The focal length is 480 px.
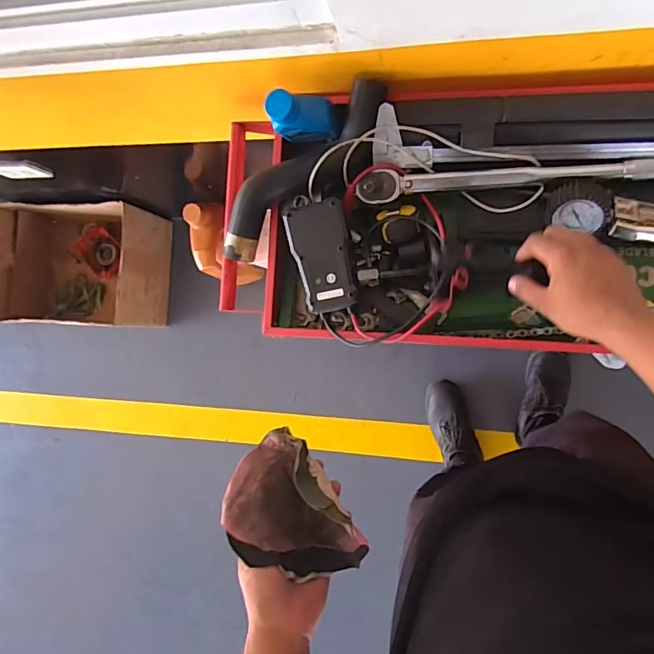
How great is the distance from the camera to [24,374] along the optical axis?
5.543ft

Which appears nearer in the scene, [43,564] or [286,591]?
[286,591]

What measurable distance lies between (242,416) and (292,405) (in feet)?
0.533

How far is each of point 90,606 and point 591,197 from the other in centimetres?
201.5

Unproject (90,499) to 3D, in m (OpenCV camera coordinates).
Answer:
(-0.813, 0.597, 1.712)

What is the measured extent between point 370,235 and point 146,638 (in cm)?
167.5

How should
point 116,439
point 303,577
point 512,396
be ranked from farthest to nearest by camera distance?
point 116,439 > point 512,396 > point 303,577

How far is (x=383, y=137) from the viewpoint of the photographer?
2.057ft

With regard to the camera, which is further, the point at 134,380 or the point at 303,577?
the point at 134,380

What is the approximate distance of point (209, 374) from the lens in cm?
165.4

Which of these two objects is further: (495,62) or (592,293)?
(495,62)

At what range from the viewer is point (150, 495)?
1.686 metres

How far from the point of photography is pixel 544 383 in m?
1.225

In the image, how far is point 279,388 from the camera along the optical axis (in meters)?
1.601

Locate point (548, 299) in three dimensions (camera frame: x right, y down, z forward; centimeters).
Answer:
(22.6, -2.8, 47.3)

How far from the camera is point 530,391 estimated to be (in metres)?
1.225

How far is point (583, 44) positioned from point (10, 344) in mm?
1845

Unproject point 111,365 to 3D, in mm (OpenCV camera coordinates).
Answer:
(-716, 129, 1646)

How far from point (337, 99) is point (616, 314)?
450 mm

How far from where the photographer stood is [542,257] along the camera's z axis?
0.482 metres

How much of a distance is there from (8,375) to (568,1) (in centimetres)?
187.1

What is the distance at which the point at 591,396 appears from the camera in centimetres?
119.5

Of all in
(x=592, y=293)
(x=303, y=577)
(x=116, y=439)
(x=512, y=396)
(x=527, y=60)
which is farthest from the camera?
(x=116, y=439)
